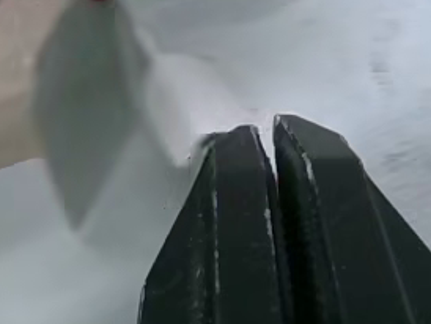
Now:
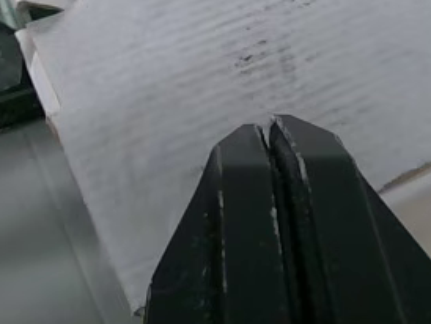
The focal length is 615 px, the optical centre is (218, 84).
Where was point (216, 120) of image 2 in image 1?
hidden
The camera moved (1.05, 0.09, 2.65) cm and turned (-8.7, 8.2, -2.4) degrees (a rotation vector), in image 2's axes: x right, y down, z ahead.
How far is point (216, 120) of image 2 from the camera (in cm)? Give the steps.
In image 1: hidden, so can't triangulate
Depth by eye ≈ 9.9 cm
